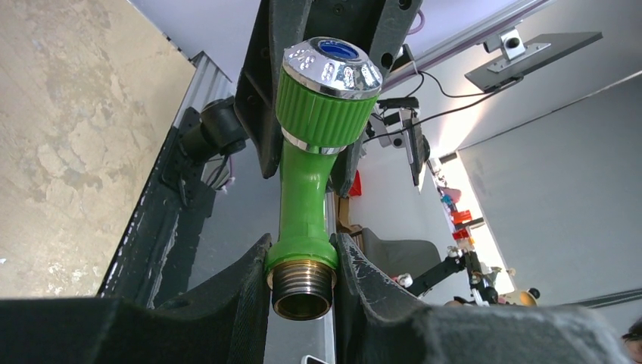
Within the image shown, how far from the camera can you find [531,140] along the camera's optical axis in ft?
8.960

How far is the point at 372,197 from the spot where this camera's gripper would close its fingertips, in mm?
2897

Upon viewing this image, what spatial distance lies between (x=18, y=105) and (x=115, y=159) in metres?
0.120

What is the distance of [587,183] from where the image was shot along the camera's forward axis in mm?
2375

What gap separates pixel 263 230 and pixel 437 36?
601 millimetres

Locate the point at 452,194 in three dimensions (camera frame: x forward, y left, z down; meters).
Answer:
(2.832, -1.103, 0.080)

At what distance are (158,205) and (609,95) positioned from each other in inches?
132.08

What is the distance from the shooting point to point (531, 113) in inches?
107.90

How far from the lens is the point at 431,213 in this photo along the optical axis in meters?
2.643

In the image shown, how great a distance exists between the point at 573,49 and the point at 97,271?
0.900m

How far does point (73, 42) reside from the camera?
487mm

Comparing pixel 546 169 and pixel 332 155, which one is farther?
pixel 546 169

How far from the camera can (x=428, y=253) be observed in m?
2.435

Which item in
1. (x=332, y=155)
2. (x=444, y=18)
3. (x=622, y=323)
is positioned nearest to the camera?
(x=332, y=155)

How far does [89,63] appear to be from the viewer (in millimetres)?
497

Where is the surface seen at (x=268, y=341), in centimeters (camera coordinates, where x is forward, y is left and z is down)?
(59.5, 10.6, 28.7)

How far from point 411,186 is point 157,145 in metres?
2.520

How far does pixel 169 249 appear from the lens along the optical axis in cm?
48.8

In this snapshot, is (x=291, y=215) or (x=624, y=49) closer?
(x=291, y=215)

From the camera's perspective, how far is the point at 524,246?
240.4 cm

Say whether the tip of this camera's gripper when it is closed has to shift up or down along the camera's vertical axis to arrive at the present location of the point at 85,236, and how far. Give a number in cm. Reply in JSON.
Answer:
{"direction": "down", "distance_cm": 3.8}

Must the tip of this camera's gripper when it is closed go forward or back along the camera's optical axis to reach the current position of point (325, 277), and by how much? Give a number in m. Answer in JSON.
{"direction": "back", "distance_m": 0.039}

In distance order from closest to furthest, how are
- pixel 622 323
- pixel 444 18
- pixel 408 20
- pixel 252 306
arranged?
pixel 252 306 < pixel 408 20 < pixel 444 18 < pixel 622 323

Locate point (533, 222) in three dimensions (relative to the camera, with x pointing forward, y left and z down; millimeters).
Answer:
(2444, -1572, 282)

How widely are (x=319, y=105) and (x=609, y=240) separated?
2.829 m

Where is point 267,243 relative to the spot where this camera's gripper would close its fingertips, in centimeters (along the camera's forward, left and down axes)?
(-2.2, 1.5, -0.2)

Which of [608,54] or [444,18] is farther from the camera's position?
[608,54]
